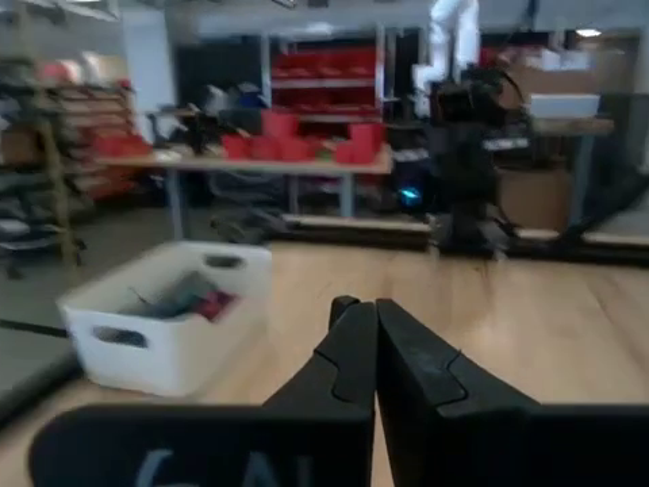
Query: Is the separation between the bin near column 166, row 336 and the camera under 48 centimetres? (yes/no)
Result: Yes.
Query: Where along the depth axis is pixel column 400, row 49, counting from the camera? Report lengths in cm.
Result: 352.7 centimetres.
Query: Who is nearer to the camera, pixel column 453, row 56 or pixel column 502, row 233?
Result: Pixel column 502, row 233.
